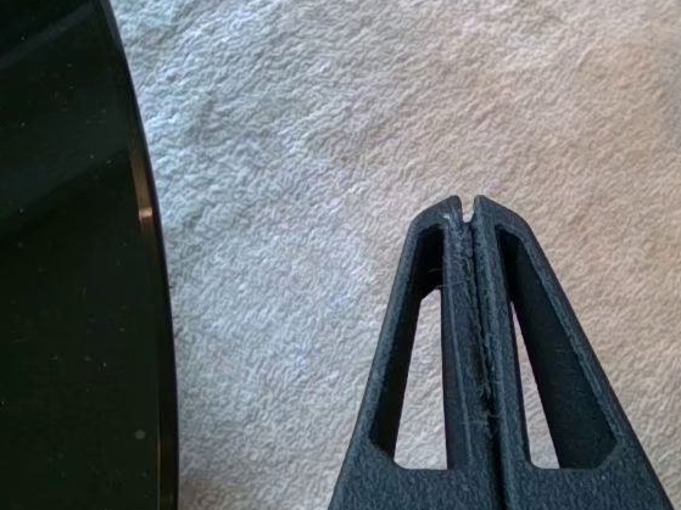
From where the picture was taken, the surface at (24, 32) is about 21.2 cm away.
The depth at the surface at (262, 300) is 66.7 cm.
The surface at (319, 336) appears at a camera distance of 66.1 cm.
The distance of the surface at (319, 336) from the surface at (285, 125) is about 18.2 cm.
